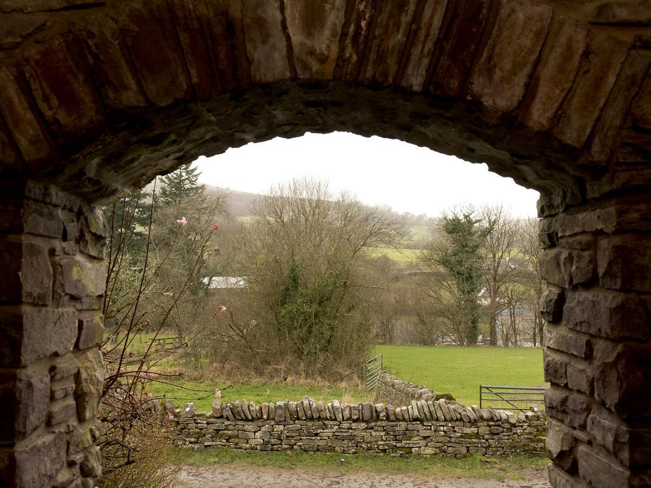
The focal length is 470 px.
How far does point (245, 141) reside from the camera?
2333mm

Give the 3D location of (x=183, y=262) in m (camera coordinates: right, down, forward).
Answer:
(-4.88, 0.64, 16.11)

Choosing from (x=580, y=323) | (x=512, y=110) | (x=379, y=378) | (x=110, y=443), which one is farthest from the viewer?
(x=379, y=378)

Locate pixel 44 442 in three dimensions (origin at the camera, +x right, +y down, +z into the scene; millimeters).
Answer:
(-1080, 761, 1795)

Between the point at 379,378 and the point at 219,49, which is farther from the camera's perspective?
the point at 379,378

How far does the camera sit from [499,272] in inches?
967

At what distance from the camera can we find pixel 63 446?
6.35 ft

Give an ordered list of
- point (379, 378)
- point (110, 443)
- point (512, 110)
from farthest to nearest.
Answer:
point (379, 378)
point (110, 443)
point (512, 110)

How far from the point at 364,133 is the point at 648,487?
178 centimetres

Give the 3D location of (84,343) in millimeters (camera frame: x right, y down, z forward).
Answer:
(-1120, 462, 2180)

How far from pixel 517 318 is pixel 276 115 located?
2566 centimetres

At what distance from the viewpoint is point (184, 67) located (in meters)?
1.66

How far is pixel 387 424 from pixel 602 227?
764cm

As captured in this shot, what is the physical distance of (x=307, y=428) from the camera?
28.6 feet

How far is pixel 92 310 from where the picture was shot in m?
2.30

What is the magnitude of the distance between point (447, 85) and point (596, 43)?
1.70 ft

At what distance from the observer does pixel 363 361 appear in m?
13.7

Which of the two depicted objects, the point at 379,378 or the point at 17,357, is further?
the point at 379,378

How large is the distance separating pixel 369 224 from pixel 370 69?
14744 millimetres

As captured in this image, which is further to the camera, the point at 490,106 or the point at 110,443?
the point at 110,443

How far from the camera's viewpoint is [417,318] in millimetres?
24566

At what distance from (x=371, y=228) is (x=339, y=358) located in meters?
4.71

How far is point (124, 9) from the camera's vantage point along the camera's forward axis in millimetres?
1648
